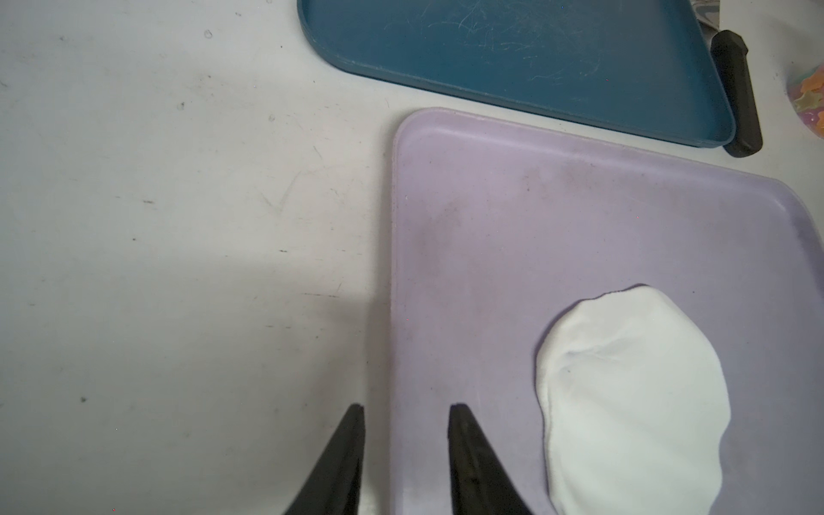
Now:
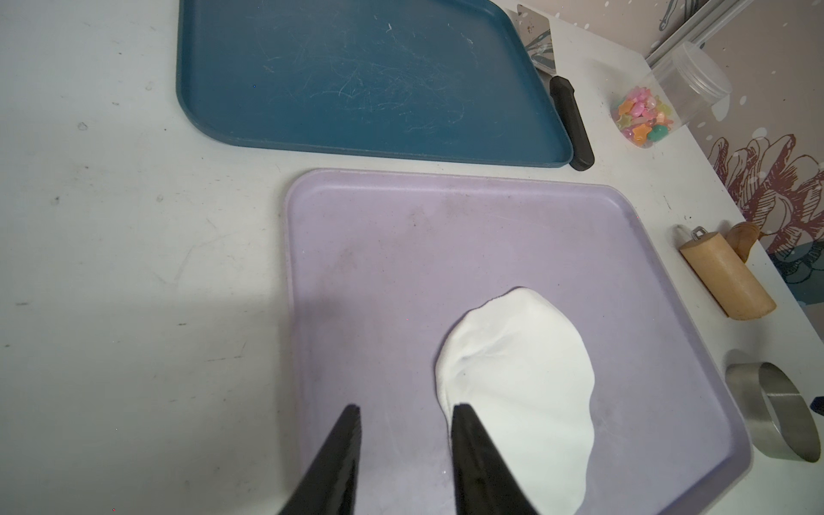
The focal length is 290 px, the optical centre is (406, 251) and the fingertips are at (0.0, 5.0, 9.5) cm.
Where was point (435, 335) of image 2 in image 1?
[540, 320]
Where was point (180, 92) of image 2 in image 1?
[300, 5]
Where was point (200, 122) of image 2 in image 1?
[316, 41]
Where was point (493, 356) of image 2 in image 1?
[604, 358]
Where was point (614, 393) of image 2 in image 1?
[751, 439]
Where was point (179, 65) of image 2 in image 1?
out of view
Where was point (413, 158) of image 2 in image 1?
[533, 112]
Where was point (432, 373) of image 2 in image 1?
[533, 362]
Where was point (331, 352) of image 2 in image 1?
[426, 313]
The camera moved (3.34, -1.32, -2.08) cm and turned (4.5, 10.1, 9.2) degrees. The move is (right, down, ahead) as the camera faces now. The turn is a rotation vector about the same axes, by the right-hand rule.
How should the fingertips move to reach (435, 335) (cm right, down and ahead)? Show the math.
In image 1: (540, 320)
Lens distortion: small
Without the rotation = (540, 320) rotated by (-4.5, -10.1, -9.2) degrees = (494, 322)
Shift in x = 494 - 435 = 59 px
Pixels from centre = 494 - 406 = 88 px
Depth = (focal length * move right - pixels from centre * move ahead) / shift = (290 * 3.34 - 88 * (-2.08)) / 59 = (968.6 - (-183.04)) / 59 = 1151.64 / 59 = 19.5 cm
Right of the camera ~ 1.9 cm
Down from the camera ~ 5.3 cm
Offset = (right, down, depth) - fingertips = (1.9, 5.3, 19.5) - (0.0, 5.0, 9.5) = (1.9, 0.3, 10.0) cm
Between the fingers? no
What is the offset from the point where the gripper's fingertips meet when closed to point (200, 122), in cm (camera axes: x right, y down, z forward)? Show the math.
In image 1: (316, 41)
Lens distortion: small
Without the rotation = (316, 41) rotated by (-4.5, -10.1, -9.2) degrees = (230, 80)
Shift in y = 80 - 122 = -42 px
Pixels from centre = 80 - 251 = -171 px
Depth = (focal length * move down - pixels from centre * move ahead) / shift = (290 * (-1.32) - (-171) * (-2.08)) / (-42) = (-382.8 - 355.68) / (-42) = -738.48 / (-42) = 17.6 cm
Right of the camera ~ -12.6 cm
Down from the camera ~ -7.4 cm
Offset = (right, down, depth) - fingertips = (-12.6, -7.4, 17.6) - (0.0, 5.0, 9.5) = (-12.6, -12.4, 8.1) cm
Between the fingers? no
